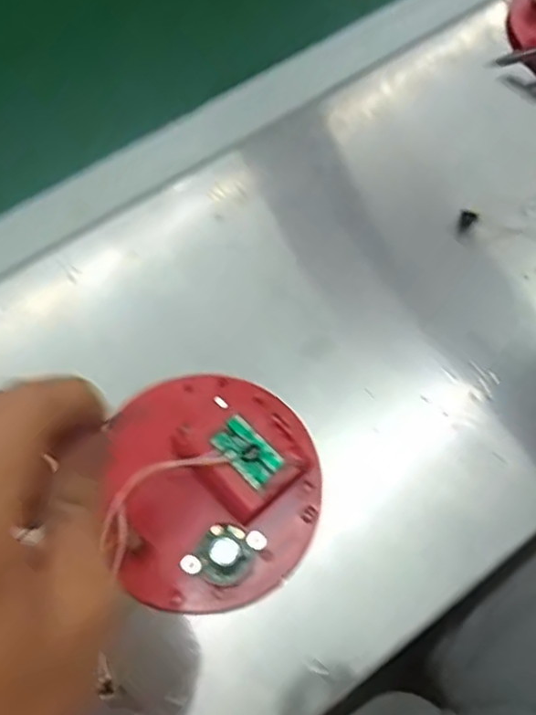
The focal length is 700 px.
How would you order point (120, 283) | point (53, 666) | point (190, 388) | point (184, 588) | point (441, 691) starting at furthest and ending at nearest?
point (441, 691) > point (120, 283) > point (190, 388) > point (184, 588) > point (53, 666)

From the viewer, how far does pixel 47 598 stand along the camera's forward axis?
0.194 m

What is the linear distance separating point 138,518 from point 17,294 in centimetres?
15.8

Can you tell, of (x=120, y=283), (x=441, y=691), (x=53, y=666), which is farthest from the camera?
(x=441, y=691)

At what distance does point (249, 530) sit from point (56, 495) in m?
0.144

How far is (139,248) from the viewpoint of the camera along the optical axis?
1.419 feet

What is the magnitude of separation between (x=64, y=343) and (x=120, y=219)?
9.3 centimetres

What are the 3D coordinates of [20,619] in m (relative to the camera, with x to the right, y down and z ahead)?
(-0.067, 0.071, 0.185)

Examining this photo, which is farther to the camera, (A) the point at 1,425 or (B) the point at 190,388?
(B) the point at 190,388

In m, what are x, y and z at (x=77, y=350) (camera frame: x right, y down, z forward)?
(-0.110, -0.004, 0.400)

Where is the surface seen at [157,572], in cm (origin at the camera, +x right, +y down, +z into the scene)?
(-5.5, 10.7, 34.2)

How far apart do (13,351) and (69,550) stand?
21.3 cm

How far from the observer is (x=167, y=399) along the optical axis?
0.375 meters

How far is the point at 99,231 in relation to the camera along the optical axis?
1.437 feet

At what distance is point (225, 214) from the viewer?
44.1 centimetres

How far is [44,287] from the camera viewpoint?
0.416 metres

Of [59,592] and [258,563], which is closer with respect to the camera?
[59,592]

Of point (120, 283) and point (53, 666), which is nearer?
point (53, 666)

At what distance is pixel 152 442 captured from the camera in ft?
1.179

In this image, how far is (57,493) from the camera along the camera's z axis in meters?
0.222

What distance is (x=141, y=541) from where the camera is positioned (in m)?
0.341

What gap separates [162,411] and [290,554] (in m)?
0.101
